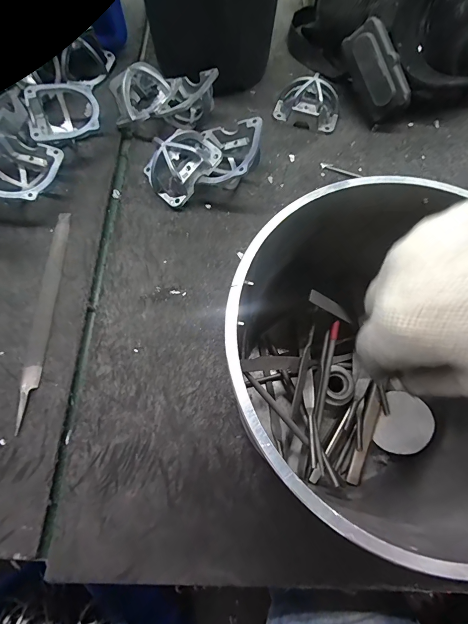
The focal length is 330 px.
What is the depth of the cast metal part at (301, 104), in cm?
43.1
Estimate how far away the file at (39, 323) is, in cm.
34.3
